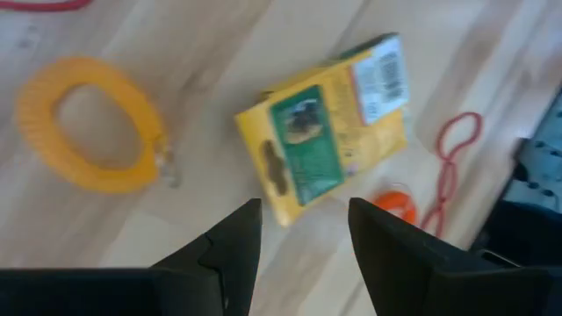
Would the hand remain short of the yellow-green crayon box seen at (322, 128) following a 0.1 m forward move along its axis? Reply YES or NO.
NO
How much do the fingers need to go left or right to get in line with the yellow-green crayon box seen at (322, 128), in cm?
Right by 1.2 cm
